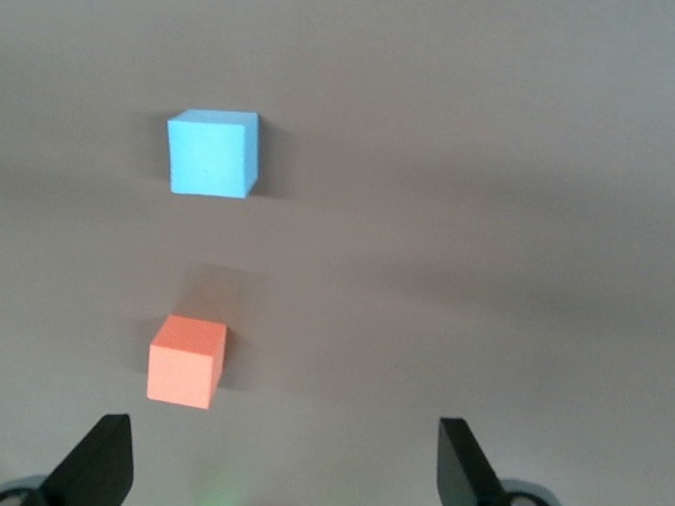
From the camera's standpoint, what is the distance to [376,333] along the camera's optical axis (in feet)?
1.803

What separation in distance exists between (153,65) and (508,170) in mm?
327

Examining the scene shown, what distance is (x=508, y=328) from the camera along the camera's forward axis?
1.780ft

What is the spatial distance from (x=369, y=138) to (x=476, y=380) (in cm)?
28.6

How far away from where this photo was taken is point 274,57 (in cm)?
44.2

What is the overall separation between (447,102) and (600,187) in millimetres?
163

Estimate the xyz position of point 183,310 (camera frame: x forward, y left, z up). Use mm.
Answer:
(544, 160, -60)

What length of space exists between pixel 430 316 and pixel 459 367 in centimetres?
7.1

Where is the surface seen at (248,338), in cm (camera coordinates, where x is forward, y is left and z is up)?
(55.5, 9.4, -8.9)

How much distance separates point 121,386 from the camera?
23.08 inches

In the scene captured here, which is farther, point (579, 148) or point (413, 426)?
point (413, 426)

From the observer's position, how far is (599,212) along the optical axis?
1.611 ft

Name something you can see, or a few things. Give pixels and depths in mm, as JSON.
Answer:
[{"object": "blue block", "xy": [214, 154], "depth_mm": 414}, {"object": "orange block", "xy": [187, 363], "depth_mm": 502}]

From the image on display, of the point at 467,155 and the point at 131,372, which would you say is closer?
the point at 467,155

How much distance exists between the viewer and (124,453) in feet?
0.475

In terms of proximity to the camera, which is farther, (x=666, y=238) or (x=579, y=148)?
(x=666, y=238)

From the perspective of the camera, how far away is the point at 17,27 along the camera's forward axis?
434 mm

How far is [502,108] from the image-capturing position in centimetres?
45.5
